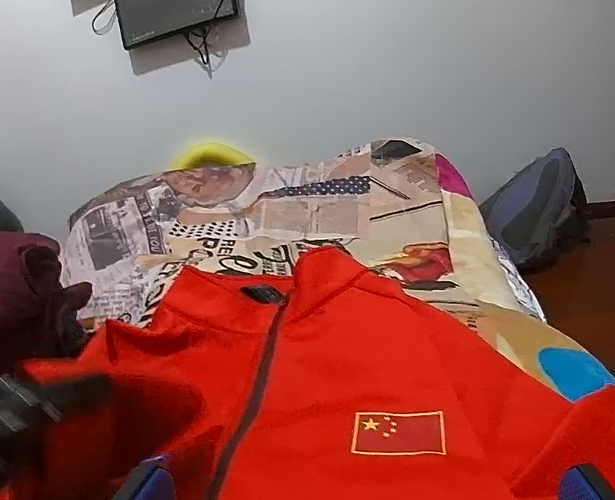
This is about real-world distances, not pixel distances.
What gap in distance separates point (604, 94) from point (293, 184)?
1465 millimetres

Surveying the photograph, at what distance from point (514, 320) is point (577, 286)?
3.681 ft

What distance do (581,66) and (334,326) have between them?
167.3 cm

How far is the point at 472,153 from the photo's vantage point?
5.255 feet

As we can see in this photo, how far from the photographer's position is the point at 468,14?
4.488 ft

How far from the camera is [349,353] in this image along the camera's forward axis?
0.343 metres

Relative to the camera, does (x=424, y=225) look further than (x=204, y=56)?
No

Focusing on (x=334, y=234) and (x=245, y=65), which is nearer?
(x=334, y=234)

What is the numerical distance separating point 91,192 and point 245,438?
159.0cm

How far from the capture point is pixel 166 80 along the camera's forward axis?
4.781 ft

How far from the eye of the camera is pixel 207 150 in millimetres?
1564

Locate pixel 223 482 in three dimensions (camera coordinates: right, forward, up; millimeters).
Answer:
(-55, 246, -139)

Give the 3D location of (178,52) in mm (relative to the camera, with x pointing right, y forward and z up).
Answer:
(-454, 1417, 696)

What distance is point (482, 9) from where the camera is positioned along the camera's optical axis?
1.354m

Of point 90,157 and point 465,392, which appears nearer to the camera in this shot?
point 465,392

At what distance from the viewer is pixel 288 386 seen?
33.8 centimetres

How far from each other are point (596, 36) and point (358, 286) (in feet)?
5.525

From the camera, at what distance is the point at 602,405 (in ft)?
0.856

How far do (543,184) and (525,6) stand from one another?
27.09 inches

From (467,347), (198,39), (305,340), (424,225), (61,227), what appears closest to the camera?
(467,347)

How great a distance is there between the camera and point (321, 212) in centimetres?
77.9

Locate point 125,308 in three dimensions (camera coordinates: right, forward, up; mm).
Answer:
(-266, 616, -75)

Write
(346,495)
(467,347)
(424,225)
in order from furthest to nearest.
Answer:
1. (424,225)
2. (467,347)
3. (346,495)
